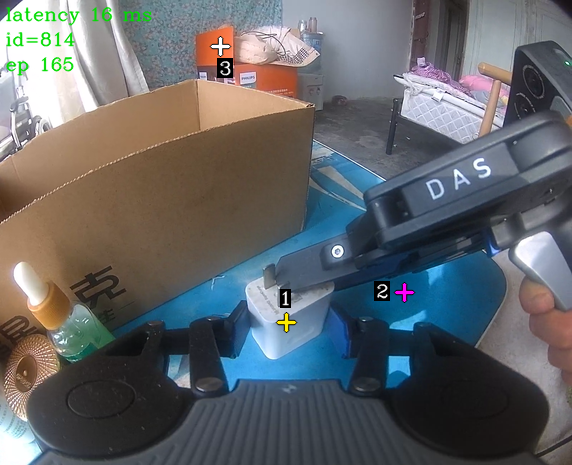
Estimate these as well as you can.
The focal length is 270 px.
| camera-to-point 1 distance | 12 centimeters |
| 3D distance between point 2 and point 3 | 141 centimeters |
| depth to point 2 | 20 centimeters |
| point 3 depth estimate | 106 centimeters |
